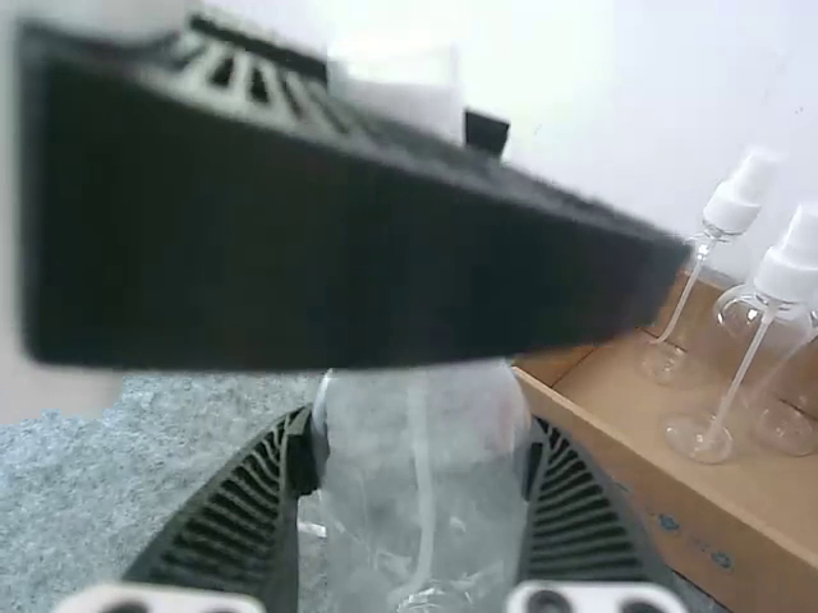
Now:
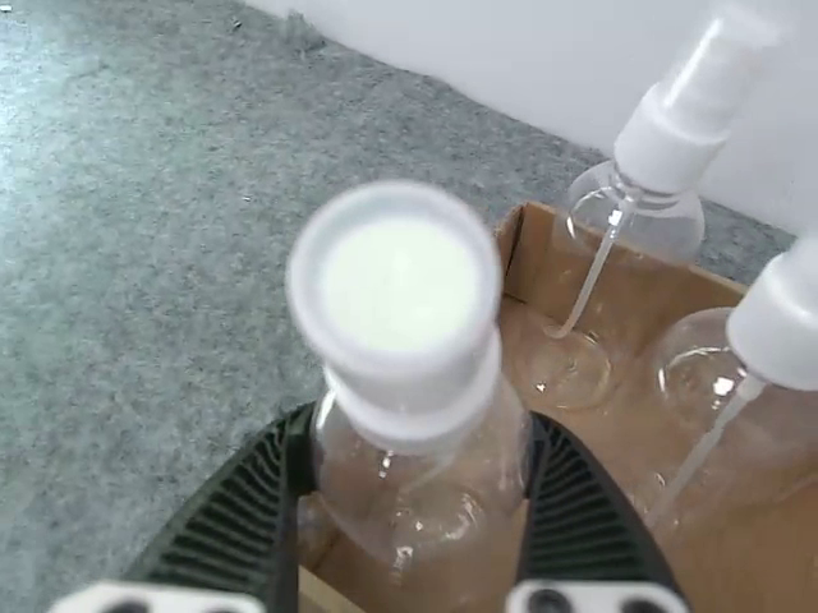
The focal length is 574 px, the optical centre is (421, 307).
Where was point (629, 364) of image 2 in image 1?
[707, 373]
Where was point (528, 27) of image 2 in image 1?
[650, 174]
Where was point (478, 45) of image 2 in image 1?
[614, 183]
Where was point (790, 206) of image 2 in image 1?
out of view
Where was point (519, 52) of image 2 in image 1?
[642, 189]
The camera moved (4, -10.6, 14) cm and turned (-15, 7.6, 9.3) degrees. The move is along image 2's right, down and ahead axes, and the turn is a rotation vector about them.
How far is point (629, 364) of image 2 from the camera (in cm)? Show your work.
In image 1: (707, 373)
Lens distortion: small
Corrected for the turn = (707, 373) rotated by (15, -7.6, -9.3) degrees = (615, 183)
Shift in y = 183 − 364 = -181 px
Pixels from centre = 183 − 307 = -124 px
Depth = (focal length × move down − pixels from centre × move ahead) ÷ shift = (574 × (-10.6) − (-124) × 14) ÷ (-181) = (-6084.4 − (-1736)) ÷ (-181) = -4348.4 ÷ (-181) = 24.0 cm
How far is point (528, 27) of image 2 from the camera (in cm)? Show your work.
In image 1: (650, 174)
Lens distortion: small
Corrected for the turn = (650, 174) rotated by (15, -7.6, -9.3) degrees = (547, -22)
Shift in y = -22 − 27 = -49 px
Pixels from centre = -22 − 307 = -329 px
Depth = (focal length × move down − pixels from centre × move ahead) ÷ shift = (574 × (-10.6) − (-329) × 14) ÷ (-49) = (-6084.4 − (-4606)) ÷ (-49) = -1478.4 ÷ (-49) = 30.2 cm
